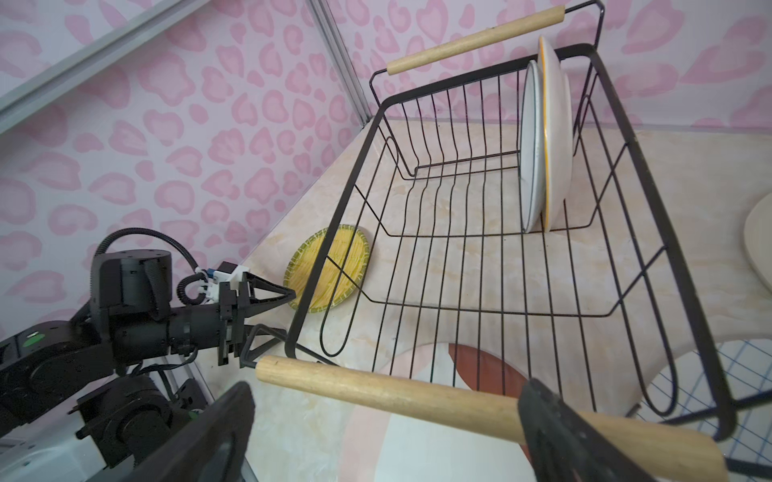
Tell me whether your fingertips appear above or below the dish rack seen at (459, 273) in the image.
The fingertips appear below the dish rack seen at (459, 273) in the image.
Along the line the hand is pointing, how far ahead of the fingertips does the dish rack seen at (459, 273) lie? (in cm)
I'd say 28.3 centimetres.
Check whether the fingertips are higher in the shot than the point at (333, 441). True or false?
True.
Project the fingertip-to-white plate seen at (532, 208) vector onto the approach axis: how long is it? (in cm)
22.5 centimetres more.
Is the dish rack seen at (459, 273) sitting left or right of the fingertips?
Looks like right.
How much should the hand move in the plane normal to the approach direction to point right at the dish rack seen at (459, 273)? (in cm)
Move the gripper 11.9 centimetres right and 13.6 centimetres down.
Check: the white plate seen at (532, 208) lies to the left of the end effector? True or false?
False.
